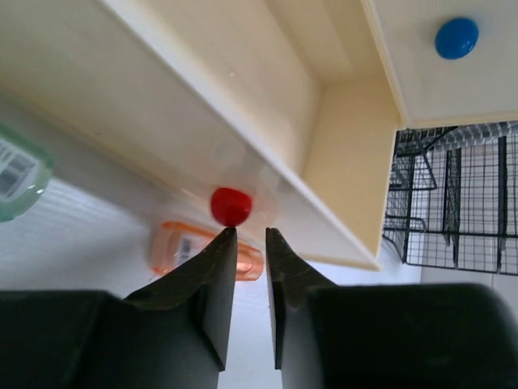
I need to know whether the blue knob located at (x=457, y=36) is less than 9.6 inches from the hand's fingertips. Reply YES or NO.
YES
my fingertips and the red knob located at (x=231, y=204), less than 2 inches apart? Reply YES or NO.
YES
